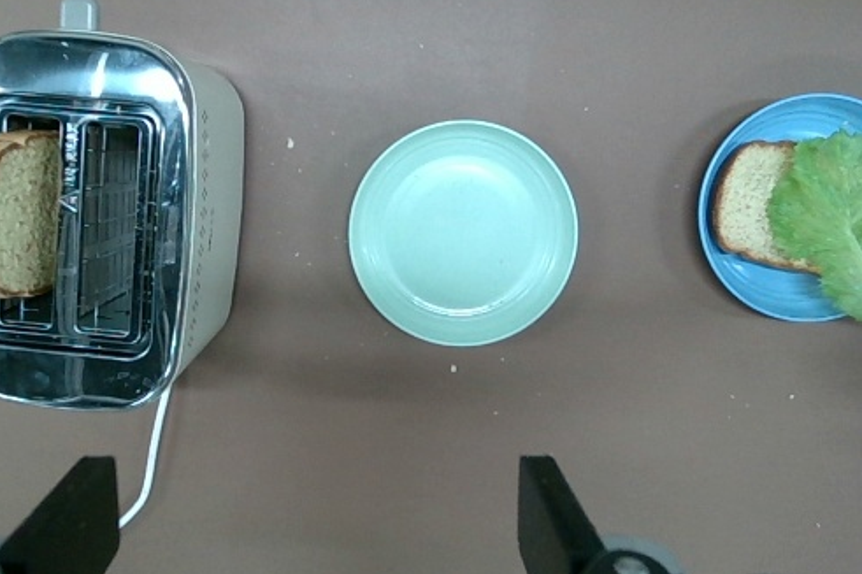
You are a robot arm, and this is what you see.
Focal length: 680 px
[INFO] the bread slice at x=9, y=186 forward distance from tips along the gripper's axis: 25.3 centimetres
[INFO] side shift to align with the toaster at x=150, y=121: Left 12.5 centimetres
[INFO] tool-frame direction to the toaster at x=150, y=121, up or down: Up
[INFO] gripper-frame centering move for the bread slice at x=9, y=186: Left 20.6 centimetres and up 5.6 centimetres
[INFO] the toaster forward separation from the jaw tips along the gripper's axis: 27.4 centimetres
